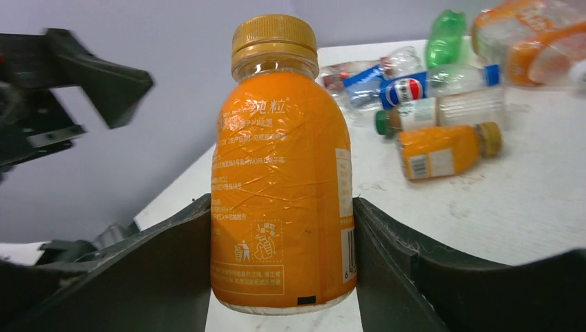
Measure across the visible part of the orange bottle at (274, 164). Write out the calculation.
True size ≈ 5.5 cm
Edges: (213, 164), (350, 164)
Apparent size = 350 - 213 = 137 px
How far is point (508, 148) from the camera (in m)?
0.369
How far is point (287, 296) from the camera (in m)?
0.098
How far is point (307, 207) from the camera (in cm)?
10.5
